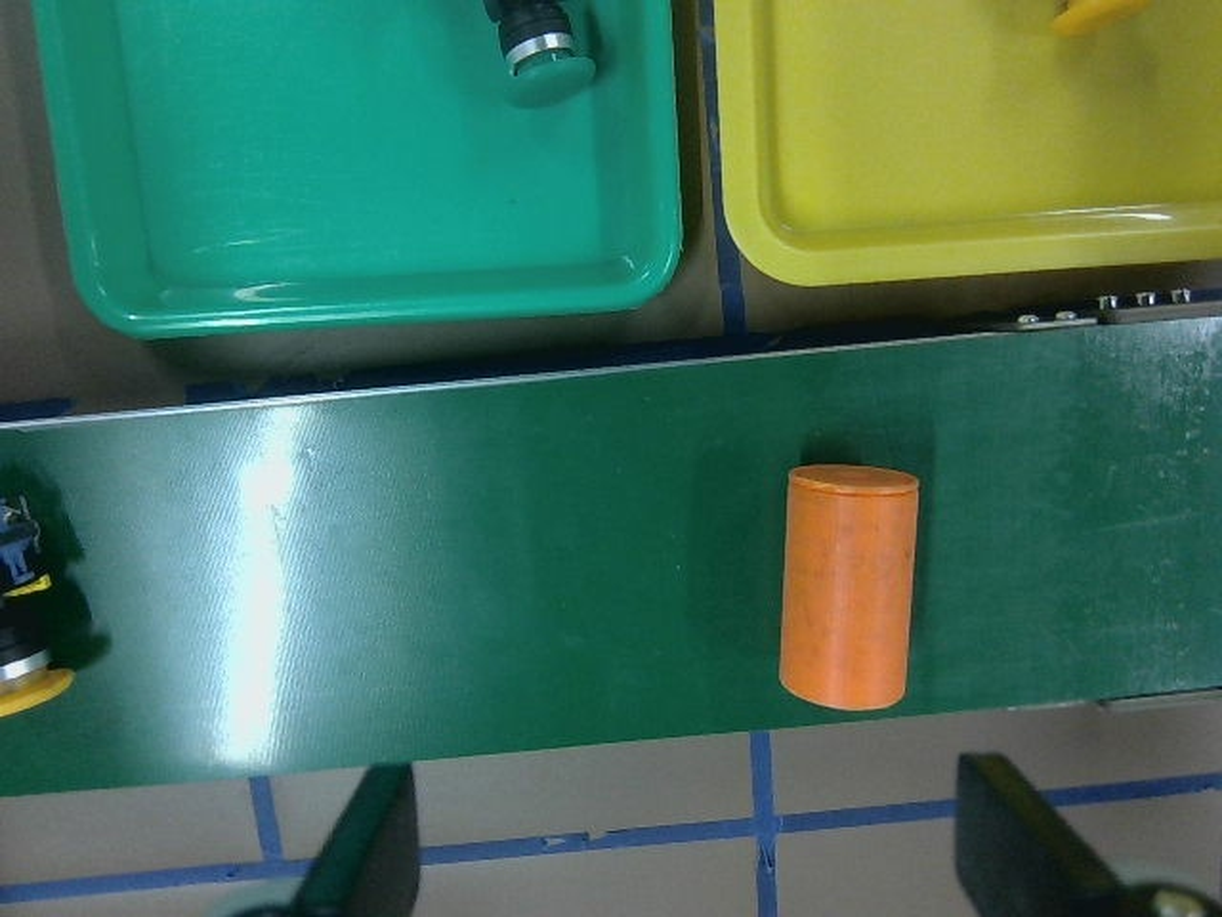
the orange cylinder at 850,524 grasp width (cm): 4.5
